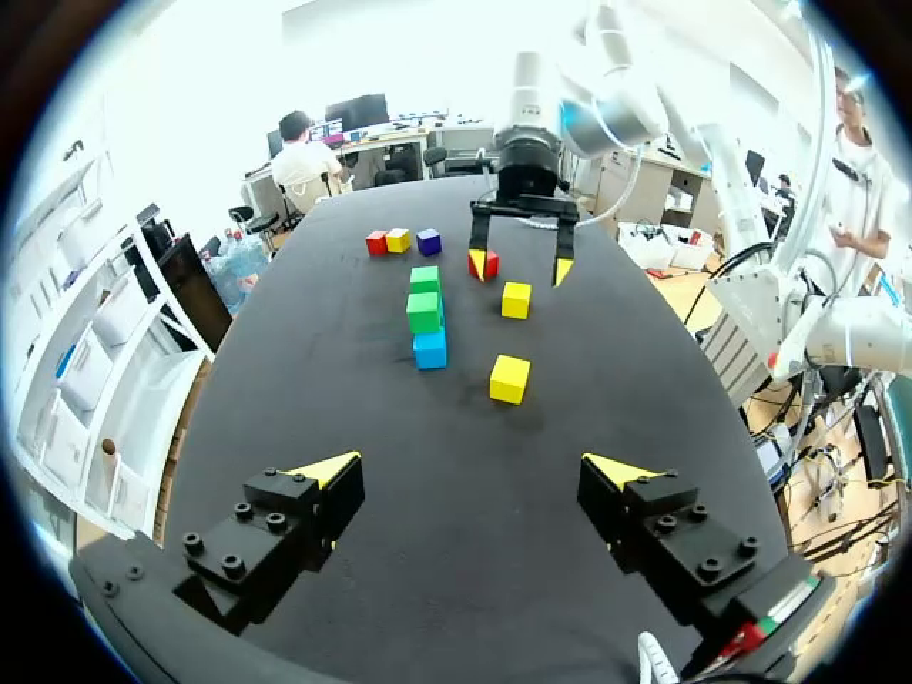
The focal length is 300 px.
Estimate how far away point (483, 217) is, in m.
0.35
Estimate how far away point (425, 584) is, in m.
0.17
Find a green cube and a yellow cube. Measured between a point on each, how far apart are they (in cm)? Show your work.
Green cube: at (422, 309), depth ≈ 28.5 cm
Yellow cube: at (510, 371), depth ≈ 27.0 cm
Gap across the image ≈ 10.1 cm
Depth gap = 28.5 - 27.0 = 1.5 cm
Straight-line distance = √(gap across the image² + depth gap²) = √(10.1² + 1.5²) = 10.2 cm
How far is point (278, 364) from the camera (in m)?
0.32
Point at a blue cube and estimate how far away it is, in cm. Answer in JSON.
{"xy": [429, 345], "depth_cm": 29.3}
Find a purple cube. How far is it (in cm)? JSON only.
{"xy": [429, 238], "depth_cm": 44.8}
